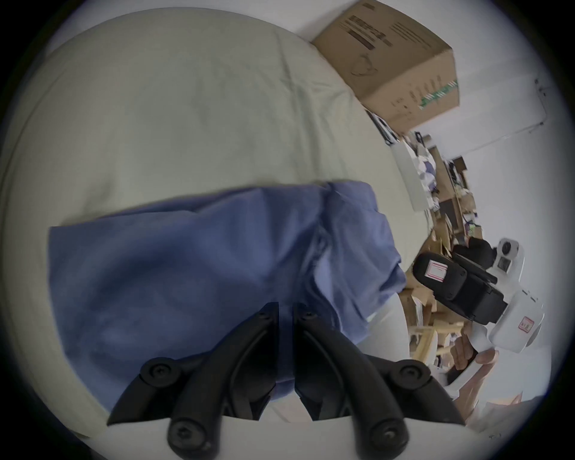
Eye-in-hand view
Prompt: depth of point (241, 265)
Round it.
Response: ~5 in

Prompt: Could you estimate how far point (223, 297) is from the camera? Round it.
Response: ~4 in

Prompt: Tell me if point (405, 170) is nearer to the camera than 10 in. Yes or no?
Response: no

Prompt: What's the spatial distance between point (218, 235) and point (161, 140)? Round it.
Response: ~4 in

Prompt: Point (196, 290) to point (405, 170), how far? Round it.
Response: ~27 in

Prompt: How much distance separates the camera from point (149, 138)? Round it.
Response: ~4 in

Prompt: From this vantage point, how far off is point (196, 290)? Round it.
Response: ~4 in

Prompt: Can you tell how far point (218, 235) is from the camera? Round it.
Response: ~4 in

